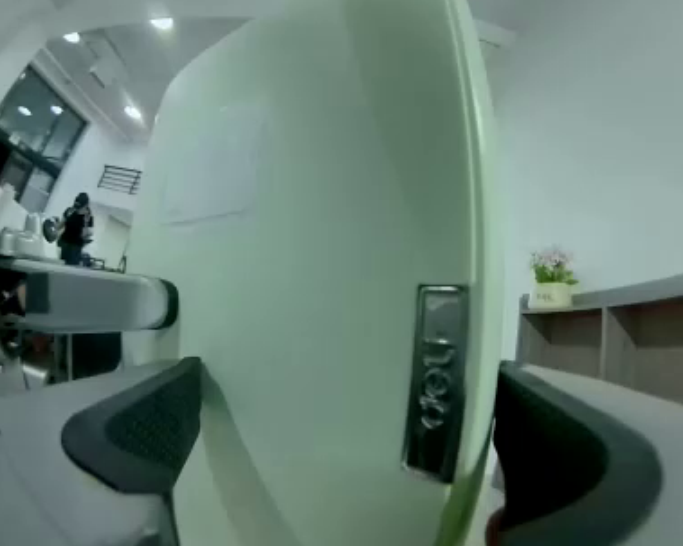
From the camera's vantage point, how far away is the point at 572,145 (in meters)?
0.733

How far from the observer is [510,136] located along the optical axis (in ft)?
3.671

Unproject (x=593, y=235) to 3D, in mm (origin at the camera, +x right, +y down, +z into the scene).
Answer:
(775, -83, 657)

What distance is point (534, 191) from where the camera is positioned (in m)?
0.959

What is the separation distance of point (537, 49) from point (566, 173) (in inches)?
27.89

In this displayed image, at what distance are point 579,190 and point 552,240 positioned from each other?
0.687 ft

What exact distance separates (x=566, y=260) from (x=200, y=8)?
2537 millimetres

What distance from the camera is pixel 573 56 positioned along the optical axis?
2.133ft

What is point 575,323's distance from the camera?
2.476ft

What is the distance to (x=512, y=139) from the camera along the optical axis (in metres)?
1.111

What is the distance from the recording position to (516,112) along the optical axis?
106.8cm

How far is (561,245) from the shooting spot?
792mm

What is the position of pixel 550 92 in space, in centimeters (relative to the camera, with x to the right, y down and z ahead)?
(89.7, -72.0, 81.7)

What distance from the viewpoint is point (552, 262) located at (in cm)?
75.5

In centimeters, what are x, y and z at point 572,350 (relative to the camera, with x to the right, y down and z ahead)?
(77.4, 29.5, 77.0)
